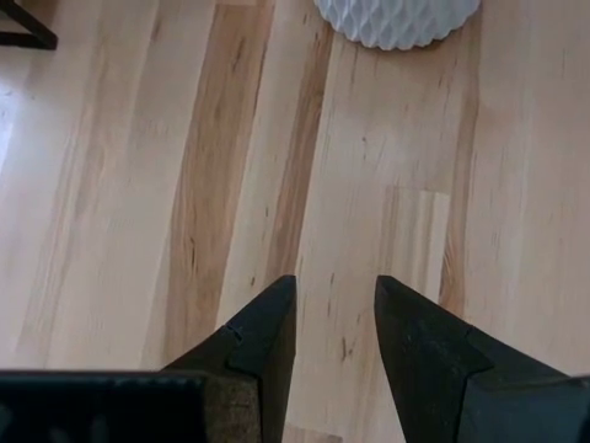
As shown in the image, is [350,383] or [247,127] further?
[247,127]

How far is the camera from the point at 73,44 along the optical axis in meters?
0.298

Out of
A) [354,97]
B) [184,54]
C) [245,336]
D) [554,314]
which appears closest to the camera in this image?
[245,336]

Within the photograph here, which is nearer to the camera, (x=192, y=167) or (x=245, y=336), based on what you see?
(x=245, y=336)

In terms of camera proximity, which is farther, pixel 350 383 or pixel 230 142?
pixel 230 142

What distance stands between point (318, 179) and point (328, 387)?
127 millimetres

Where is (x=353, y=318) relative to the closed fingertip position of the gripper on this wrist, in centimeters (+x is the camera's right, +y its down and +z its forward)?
(2.2, 3.8, 13.1)

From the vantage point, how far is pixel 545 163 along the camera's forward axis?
238 mm

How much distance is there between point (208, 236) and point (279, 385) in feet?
0.631

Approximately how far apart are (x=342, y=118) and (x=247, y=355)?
0.219m

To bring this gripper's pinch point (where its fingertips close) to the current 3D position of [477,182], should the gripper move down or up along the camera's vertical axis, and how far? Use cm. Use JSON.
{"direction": "up", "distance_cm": 4.4}

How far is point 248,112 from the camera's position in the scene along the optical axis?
10.63 inches

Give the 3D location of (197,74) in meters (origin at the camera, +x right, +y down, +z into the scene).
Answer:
(-0.068, -0.103, 0.280)

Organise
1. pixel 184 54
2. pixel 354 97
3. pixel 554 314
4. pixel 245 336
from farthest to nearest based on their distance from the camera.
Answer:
pixel 184 54 → pixel 354 97 → pixel 554 314 → pixel 245 336

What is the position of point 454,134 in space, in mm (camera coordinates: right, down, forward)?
(100, -55, 248)

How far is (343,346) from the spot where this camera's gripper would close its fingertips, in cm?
14.1

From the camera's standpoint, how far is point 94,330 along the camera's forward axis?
0.261 meters

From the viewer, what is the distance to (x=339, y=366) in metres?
0.236

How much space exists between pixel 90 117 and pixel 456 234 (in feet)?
0.858

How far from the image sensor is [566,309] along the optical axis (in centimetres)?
22.4

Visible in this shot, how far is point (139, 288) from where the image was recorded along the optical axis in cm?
26.1

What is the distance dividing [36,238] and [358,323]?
0.740ft

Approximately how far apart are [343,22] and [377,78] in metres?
0.041

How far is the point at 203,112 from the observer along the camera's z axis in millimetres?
275

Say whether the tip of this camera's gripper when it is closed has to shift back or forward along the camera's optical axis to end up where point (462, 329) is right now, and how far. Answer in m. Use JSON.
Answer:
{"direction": "back", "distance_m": 0.037}

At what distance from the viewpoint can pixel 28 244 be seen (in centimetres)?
27.7

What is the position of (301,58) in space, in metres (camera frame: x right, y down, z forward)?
(0.005, -0.111, 0.271)
